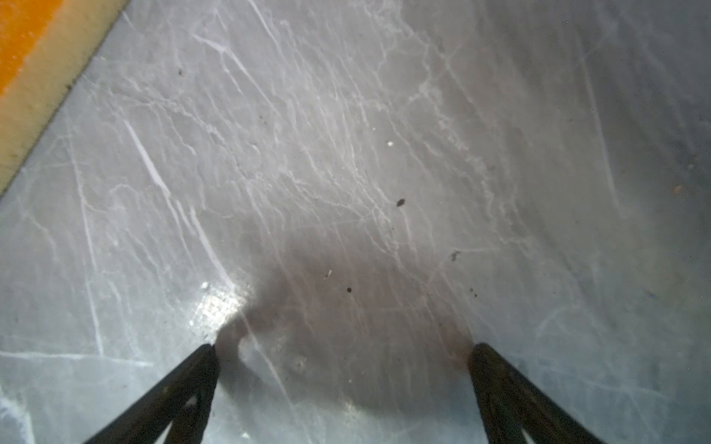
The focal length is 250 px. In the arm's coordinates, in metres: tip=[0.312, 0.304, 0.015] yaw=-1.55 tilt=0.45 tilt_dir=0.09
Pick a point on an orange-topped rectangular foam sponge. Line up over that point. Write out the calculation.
Orange-topped rectangular foam sponge: pixel (53, 33)
Where the gripper would land: (344, 351)
Offset right in the image ≈ -0.096 m
Offset up in the image ≈ 0.107 m
Image right, in the arm's axes = (cos(yaw), sin(yaw)) = (cos(-1.55), sin(-1.55)) = (0.021, -1.000)
Image up, in the arm's axes = (-sin(yaw), cos(yaw)) = (1.000, 0.021)
Move = offset right * image right + offset up * image up = -0.096 * (0.021, -1.000) + 0.107 * (1.000, 0.021) = (0.105, 0.098) m
Target = tip + move = (0.312, 0.304) + (0.105, 0.098) = (0.417, 0.402) m
Length of the move = sqrt(0.105^2 + 0.098^2) = 0.144 m
Lined up already (within 0.02 m)? 0.144 >= 0.02, so no
